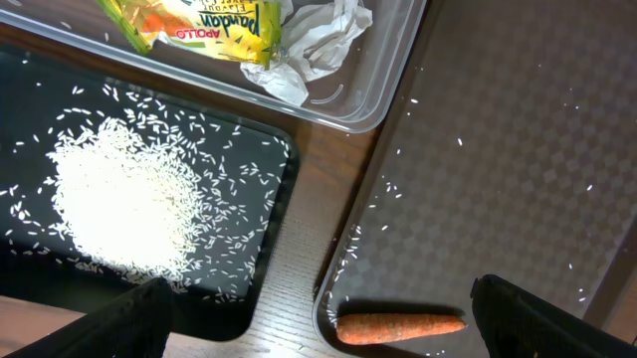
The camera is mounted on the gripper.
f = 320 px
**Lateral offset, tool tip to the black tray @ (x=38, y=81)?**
left: 8.9 in

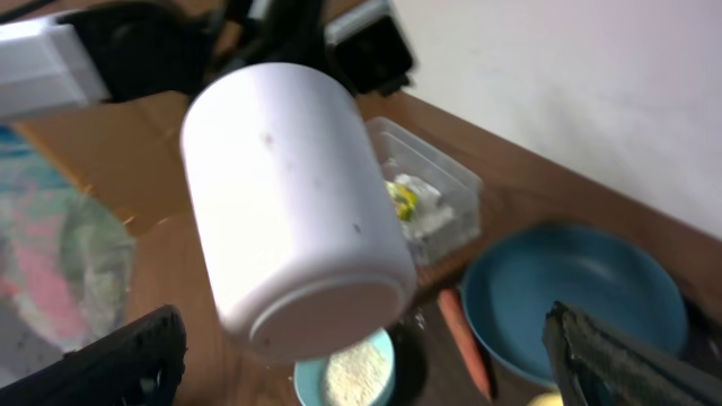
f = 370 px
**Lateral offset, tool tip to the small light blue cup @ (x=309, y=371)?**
left: 2.4 in

